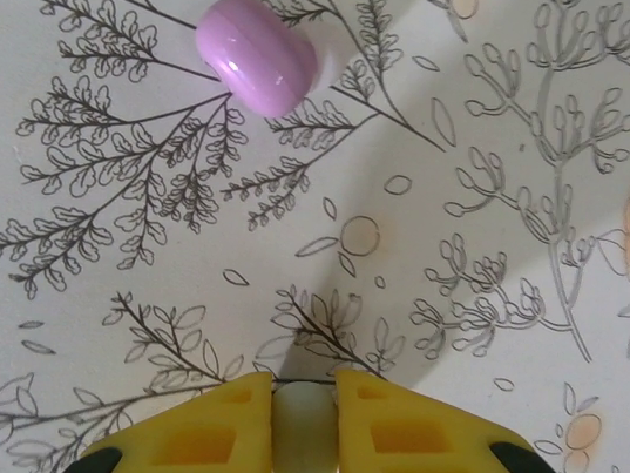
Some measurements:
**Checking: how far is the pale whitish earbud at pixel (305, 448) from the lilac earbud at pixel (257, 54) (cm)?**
The direct distance between the pale whitish earbud at pixel (305, 448) and the lilac earbud at pixel (257, 54) works out to 7.1 centimetres.

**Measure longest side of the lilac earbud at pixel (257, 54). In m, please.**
Tip to tip, the lilac earbud at pixel (257, 54) measures about 0.021 metres.

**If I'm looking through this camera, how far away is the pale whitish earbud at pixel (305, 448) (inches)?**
The camera is separated from the pale whitish earbud at pixel (305, 448) by 3.4 inches.

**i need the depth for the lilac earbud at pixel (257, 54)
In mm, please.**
The distance between the lens and the lilac earbud at pixel (257, 54) is 73 millimetres.

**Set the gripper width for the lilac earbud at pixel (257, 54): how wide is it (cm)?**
In reality, the lilac earbud at pixel (257, 54) is 1.4 centimetres wide.

